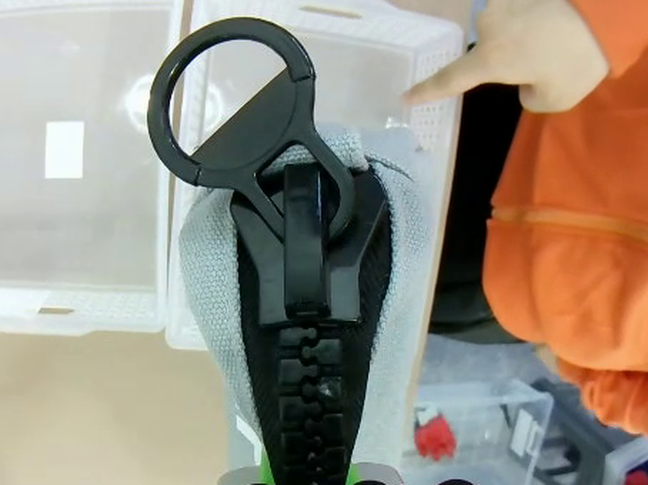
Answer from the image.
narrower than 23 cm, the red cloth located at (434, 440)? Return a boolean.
True

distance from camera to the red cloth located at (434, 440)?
Around 160.7 cm.

